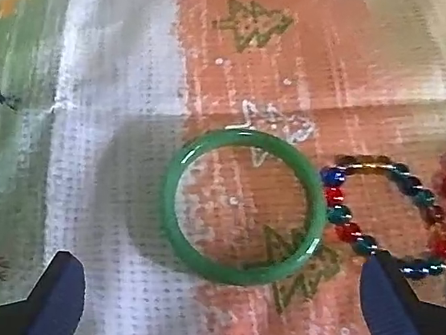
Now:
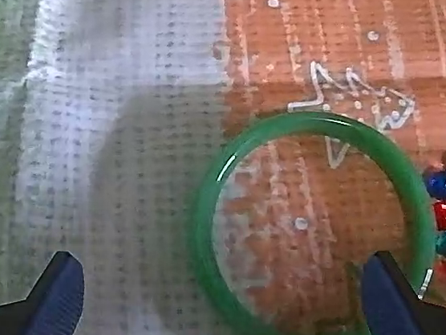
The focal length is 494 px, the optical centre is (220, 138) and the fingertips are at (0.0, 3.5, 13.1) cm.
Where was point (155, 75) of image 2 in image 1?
[139, 108]
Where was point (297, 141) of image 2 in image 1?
[231, 150]
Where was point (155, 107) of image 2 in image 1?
[139, 128]
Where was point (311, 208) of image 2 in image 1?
[241, 191]
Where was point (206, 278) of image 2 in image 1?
[171, 234]
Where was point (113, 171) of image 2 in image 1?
[111, 167]
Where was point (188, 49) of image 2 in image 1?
[161, 91]
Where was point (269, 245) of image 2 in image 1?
[212, 214]
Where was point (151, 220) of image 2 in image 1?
[135, 197]
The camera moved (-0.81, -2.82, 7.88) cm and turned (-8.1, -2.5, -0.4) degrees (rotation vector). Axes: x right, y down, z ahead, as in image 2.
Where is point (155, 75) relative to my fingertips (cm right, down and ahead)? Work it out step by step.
In image 1: (139, 108)
Lens distortion: small
Corrected for the turn = (139, 108) rotated by (8.1, 2.5, 0.4) degrees = (160, 37)
Shift in y = 37 - 75 = -38 px
Pixels from centre = 37 - 138 = -101 px
Depth = (focal length · move down - pixels from centre · move ahead) / shift = (494 · (-2.82) - (-101) · 7.88) / (-38) = (-1393.08 - (-795.88)) / (-38) = -597.2 / (-38) = 15.7 cm
Right of the camera = (x - centre x) · depth / focal length = (155 - 220) · 15.7 / 494 = -2.1 cm
Down from the camera = (y - centre y) · depth / focal length = (75 - 138) · 15.7 / 494 = -2.0 cm
Offset = (right, down, depth) - fingertips = (-2.1, -2.0, 15.7) - (0.0, 3.5, 13.1) = (-2.1, -5.5, 2.6) cm
Between the fingers? no
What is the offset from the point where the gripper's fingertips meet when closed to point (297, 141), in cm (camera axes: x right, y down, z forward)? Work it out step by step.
In image 1: (231, 150)
Lens distortion: small
Corrected for the turn = (231, 150) rotated by (8.1, 2.5, 0.4) degrees = (253, 80)
Shift in y = 80 - 141 = -61 px
Pixels from centre = 80 - 138 = -58 px
Depth = (focal length · move down - pixels from centre · move ahead) / shift = (494 · (-2.82) - (-58) · 7.88) / (-61) = (-1393.08 - (-457.04)) / (-61) = -936.04 / (-61) = 15.3 cm
Right of the camera = (x - centre x) · depth / focal length = (297 - 220) · 15.3 / 494 = 2.4 cm
Down from the camera = (y - centre y) · depth / focal length = (141 - 138) · 15.3 / 494 = 0.1 cm
Offset = (right, down, depth) - fingertips = (2.4, 0.1, 15.3) - (0.0, 3.5, 13.1) = (2.4, -3.4, 2.2) cm
Between the fingers? no
